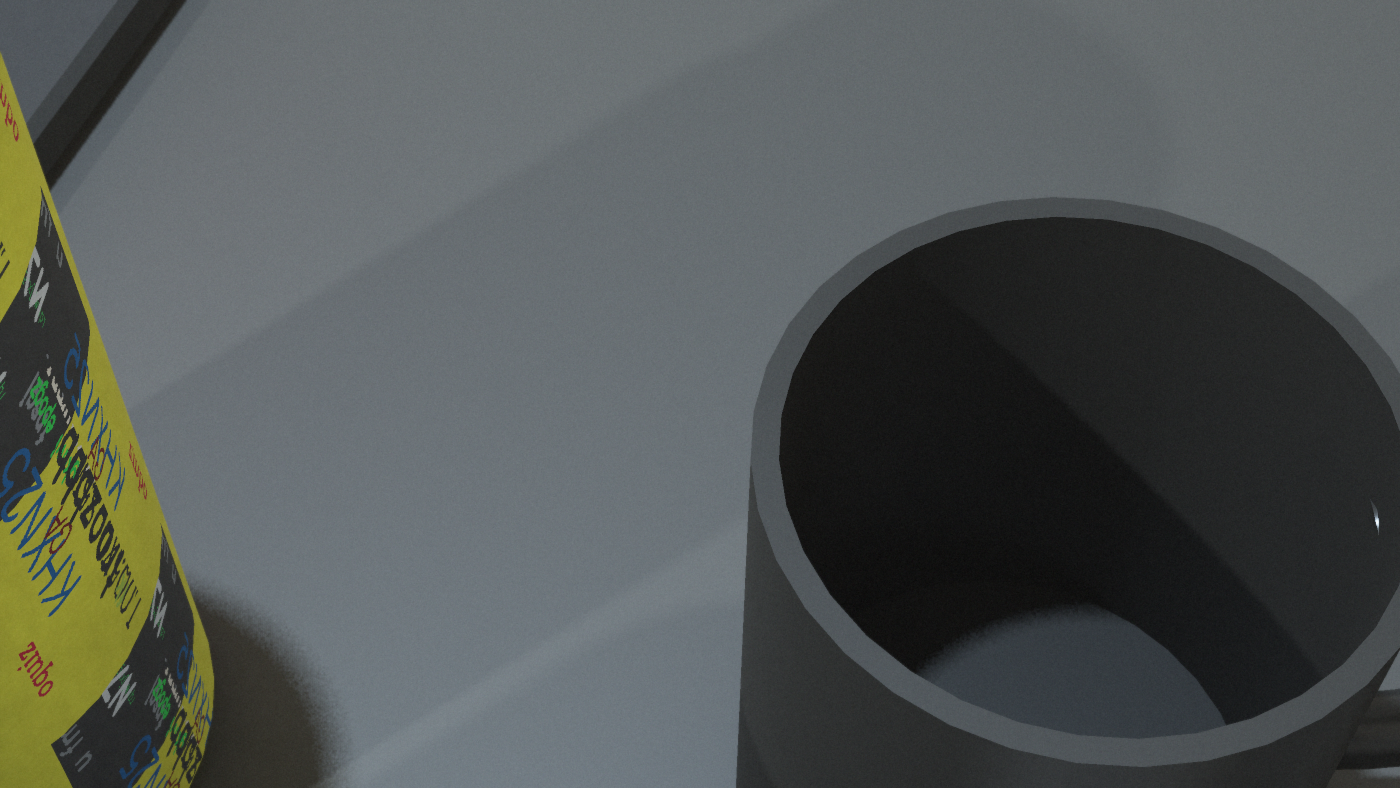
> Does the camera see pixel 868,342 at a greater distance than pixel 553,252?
no
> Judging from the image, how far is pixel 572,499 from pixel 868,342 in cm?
8.4 cm
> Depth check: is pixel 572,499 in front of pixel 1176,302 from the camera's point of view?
no
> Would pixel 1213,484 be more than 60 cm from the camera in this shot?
no
